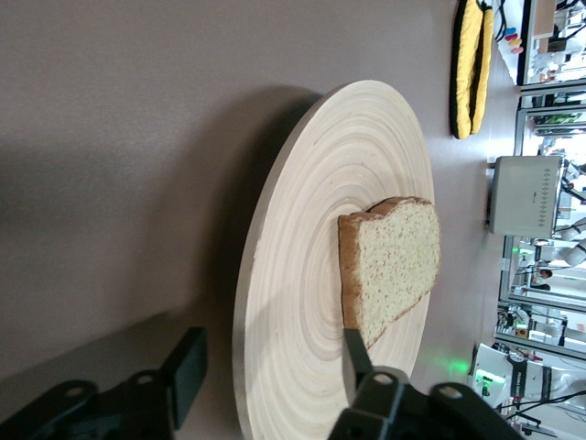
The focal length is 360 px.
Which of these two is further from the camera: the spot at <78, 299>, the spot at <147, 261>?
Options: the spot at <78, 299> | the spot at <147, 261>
the spot at <147, 261>
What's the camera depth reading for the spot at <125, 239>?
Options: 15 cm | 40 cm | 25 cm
15 cm
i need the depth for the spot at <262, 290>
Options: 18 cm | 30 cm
18 cm
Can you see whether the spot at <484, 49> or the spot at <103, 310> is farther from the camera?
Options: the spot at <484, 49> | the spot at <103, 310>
the spot at <484, 49>
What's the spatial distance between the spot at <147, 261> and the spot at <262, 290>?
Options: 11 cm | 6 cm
6 cm
